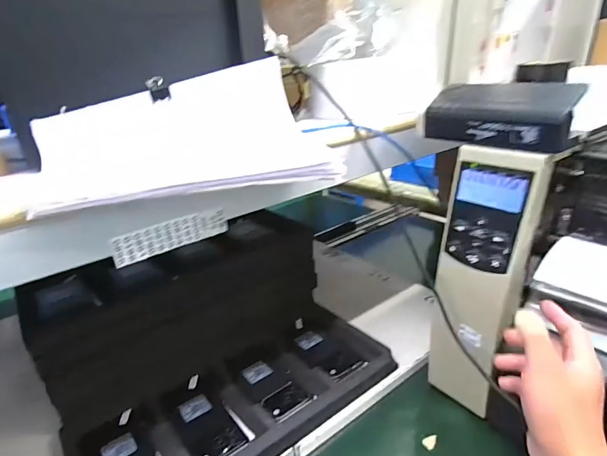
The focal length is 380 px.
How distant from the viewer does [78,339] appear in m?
0.53

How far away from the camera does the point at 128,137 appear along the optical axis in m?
0.43

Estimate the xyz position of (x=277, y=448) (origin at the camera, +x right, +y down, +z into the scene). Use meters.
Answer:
(-0.035, 0.291, 0.489)

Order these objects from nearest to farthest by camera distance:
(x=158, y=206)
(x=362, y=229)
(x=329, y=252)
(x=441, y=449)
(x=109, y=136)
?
(x=158, y=206), (x=109, y=136), (x=441, y=449), (x=329, y=252), (x=362, y=229)

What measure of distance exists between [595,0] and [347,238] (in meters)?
0.74

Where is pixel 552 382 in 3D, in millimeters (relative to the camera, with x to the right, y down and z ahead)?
(210, 133, 341)

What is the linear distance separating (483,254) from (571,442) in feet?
0.69

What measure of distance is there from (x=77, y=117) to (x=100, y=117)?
0.90 inches

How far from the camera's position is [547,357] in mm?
353

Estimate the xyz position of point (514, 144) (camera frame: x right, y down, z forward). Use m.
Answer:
(0.227, -0.090, 0.442)

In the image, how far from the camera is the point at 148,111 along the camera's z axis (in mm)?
435

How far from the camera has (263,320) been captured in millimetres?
673

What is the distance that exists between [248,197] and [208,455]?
0.34 meters

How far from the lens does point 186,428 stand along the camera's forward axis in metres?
0.52

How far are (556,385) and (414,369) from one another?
0.32 meters

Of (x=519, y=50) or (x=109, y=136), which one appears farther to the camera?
(x=519, y=50)

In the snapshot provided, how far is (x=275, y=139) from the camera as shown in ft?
1.61

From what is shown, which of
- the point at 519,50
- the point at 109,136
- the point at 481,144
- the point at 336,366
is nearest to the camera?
the point at 109,136

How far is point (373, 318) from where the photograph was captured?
75.3 centimetres

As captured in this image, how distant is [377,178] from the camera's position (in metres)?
1.50

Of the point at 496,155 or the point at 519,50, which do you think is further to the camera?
the point at 519,50

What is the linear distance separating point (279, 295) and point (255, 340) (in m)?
0.10

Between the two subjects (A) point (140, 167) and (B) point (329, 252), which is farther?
(B) point (329, 252)
